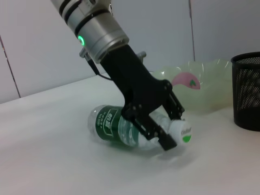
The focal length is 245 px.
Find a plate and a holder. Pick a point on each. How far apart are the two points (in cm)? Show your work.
Plate: at (203, 89), depth ≈ 44.7 cm
Holder: at (247, 89), depth ≈ 36.7 cm
Gap in the image plane ≈ 4.2 cm
Depth gap = 44.7 − 36.7 = 8.0 cm
Straight-line distance = √(gap in the image plane² + depth gap²) = √(4.2² + 8.0²) = 9.0 cm
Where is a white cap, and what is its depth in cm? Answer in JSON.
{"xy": [180, 131], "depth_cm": 31.6}
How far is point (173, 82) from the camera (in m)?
0.55
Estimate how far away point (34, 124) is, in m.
0.56
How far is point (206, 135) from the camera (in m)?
0.39
